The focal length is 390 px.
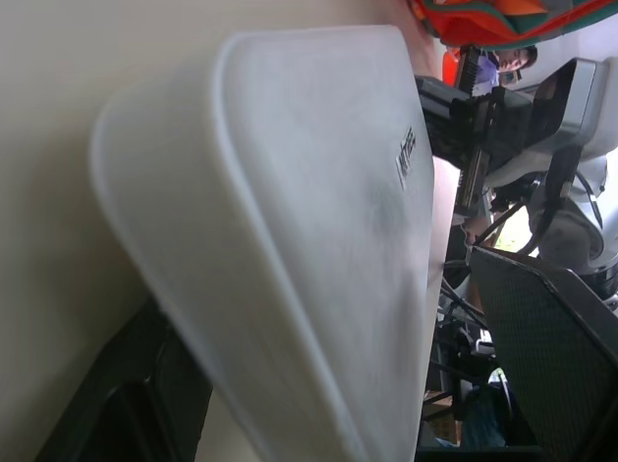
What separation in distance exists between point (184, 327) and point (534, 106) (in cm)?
23.0

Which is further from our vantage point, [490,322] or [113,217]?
[490,322]

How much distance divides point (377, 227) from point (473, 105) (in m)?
0.18

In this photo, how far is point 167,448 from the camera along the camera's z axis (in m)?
0.06

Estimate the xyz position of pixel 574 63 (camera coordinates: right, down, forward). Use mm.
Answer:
(128, -82, 187)

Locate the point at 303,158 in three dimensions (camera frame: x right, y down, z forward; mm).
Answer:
(-1, -12, 63)

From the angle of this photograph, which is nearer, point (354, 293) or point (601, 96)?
point (354, 293)

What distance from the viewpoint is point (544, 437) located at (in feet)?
0.22

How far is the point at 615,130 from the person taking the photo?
185mm

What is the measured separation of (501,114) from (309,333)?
0.22m

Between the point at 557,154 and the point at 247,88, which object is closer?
the point at 247,88

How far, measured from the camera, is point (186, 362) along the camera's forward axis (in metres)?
0.07

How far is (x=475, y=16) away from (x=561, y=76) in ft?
0.50

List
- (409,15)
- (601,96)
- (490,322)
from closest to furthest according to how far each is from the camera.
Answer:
(490,322)
(601,96)
(409,15)

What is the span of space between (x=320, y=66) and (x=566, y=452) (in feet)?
0.27

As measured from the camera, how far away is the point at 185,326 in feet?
0.20

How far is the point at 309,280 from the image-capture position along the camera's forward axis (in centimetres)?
5.8

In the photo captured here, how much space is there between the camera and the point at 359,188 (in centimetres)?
8.1

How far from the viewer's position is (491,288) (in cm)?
8.9

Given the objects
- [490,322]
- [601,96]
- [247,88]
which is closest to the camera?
[247,88]

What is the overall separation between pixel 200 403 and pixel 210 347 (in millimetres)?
19

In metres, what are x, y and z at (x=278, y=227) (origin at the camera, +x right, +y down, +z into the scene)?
(-0.004, -0.001, 0.055)

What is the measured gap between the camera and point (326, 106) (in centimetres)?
7.4
